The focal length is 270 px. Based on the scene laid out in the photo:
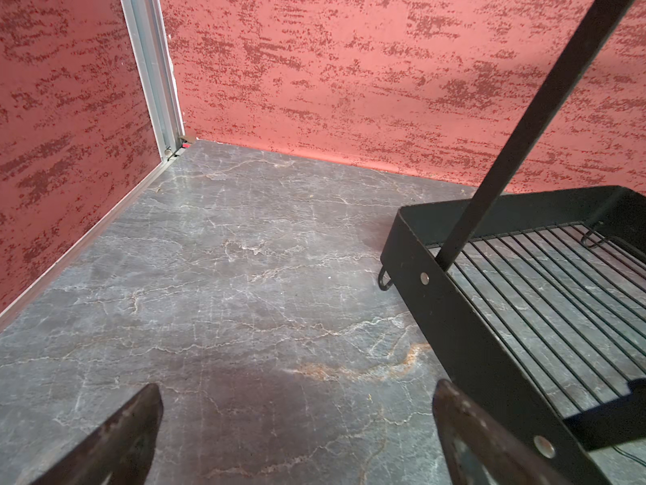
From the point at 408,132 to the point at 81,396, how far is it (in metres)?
0.449

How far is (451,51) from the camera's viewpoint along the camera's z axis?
0.346 metres

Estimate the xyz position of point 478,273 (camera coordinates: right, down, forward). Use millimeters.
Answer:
(156, 29, 293)

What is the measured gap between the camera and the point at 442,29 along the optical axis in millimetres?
333

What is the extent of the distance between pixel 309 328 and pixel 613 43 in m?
0.442

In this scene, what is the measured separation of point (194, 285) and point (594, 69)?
1.634ft

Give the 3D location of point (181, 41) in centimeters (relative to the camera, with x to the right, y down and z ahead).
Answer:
(-20.0, -26.4, 36.4)

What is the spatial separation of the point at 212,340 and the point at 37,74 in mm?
286

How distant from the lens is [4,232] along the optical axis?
0.222 meters

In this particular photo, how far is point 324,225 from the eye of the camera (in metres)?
0.314

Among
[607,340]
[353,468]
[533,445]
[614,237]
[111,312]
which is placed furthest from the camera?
[614,237]

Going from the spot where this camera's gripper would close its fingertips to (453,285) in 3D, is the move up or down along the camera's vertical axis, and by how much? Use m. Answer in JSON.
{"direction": "up", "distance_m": 0.026}

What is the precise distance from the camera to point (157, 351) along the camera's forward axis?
0.187 metres

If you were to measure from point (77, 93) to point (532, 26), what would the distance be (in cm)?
51.0

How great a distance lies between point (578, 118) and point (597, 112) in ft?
0.061

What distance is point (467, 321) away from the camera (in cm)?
17.0

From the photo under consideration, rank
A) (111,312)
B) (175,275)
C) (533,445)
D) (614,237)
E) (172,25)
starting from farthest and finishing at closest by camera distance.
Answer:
(172,25)
(614,237)
(175,275)
(111,312)
(533,445)

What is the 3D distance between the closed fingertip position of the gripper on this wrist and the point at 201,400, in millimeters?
115

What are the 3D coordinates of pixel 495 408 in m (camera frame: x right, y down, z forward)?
(0.093, 0.085, 0.159)

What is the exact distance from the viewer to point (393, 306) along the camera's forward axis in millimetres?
250

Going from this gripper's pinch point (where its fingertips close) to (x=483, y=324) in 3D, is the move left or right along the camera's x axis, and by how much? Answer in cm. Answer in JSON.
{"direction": "right", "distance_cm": 9.8}

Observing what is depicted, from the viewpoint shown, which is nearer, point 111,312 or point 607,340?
point 111,312

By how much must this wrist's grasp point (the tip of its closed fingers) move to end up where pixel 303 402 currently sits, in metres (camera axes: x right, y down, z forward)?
(-0.004, 0.050, 0.089)

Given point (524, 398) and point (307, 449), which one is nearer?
point (524, 398)

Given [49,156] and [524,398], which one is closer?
[524,398]

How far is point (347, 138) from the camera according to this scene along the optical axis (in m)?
0.428

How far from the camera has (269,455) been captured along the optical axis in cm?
16.0
